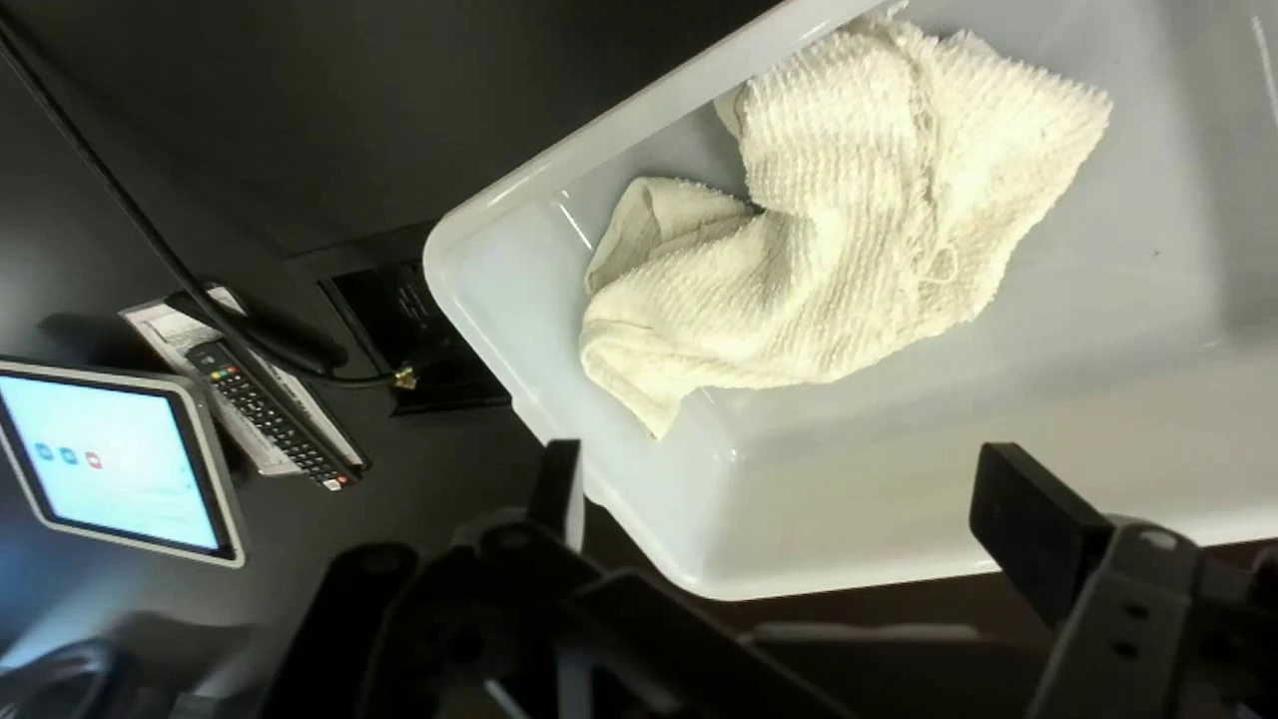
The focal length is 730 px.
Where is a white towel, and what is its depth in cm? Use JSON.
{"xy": [839, 220], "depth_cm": 28.6}
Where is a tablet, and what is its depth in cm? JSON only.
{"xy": [111, 460], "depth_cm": 64.9}
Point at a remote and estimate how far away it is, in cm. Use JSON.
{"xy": [271, 414], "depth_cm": 57.6}
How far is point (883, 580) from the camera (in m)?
0.406
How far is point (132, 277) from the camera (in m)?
0.563
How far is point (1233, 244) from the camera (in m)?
0.309
